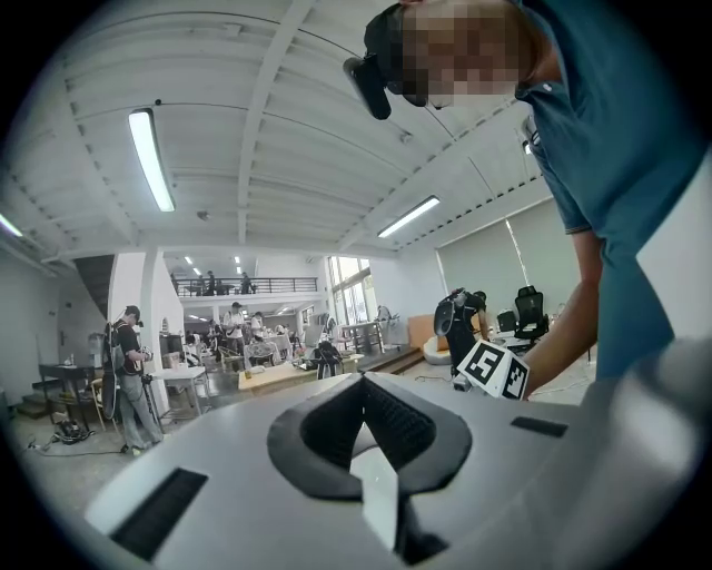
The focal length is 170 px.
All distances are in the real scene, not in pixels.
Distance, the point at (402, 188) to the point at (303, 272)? 14.1 ft
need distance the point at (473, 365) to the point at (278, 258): 18.2 ft
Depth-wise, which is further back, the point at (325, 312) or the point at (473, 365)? the point at (325, 312)
